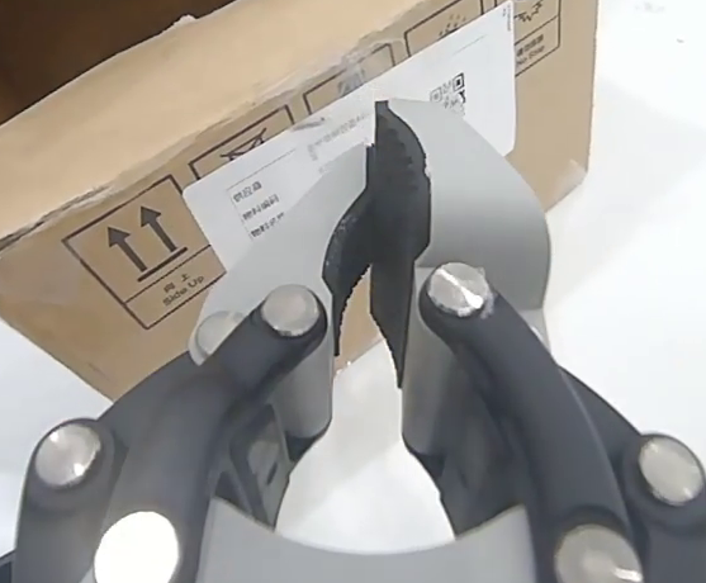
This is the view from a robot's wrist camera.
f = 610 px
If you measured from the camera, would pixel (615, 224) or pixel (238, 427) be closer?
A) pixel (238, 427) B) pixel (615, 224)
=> A) pixel (238, 427)
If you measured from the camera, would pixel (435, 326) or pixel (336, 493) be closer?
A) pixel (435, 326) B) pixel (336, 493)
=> A) pixel (435, 326)
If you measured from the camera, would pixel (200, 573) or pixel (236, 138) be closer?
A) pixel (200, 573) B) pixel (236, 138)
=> A) pixel (200, 573)
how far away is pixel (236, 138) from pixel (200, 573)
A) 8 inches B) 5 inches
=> B) 5 inches
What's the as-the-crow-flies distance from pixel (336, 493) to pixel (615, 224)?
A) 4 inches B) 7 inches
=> B) 7 inches
